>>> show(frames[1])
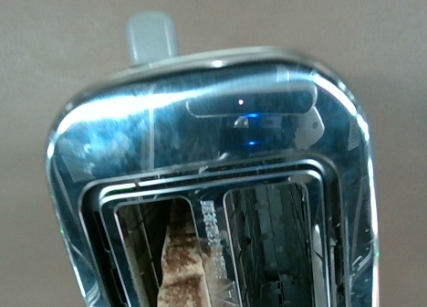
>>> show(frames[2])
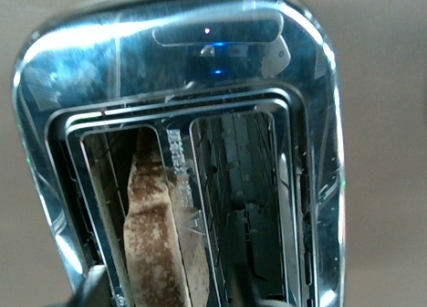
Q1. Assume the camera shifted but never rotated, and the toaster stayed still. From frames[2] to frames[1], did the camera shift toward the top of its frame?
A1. yes

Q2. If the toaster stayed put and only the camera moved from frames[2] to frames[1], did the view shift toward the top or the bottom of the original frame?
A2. the top

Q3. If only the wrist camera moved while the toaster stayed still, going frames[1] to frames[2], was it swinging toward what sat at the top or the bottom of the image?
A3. the bottom

